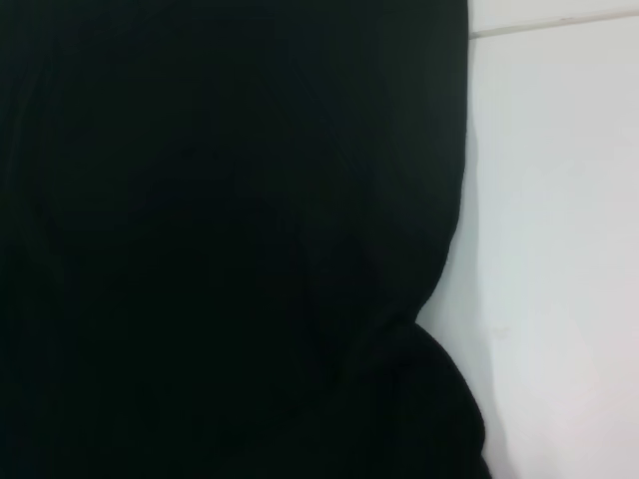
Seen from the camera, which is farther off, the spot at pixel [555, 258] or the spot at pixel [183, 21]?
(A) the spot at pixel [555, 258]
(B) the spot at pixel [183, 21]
(B)
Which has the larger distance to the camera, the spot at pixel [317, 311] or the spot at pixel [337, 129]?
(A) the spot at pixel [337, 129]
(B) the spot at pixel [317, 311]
(A)
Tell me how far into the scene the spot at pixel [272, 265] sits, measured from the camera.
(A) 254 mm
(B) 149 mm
(A)
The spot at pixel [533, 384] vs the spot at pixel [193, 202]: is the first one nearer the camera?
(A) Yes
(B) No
(A)
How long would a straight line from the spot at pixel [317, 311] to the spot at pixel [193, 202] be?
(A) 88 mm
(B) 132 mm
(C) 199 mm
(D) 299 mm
(A)
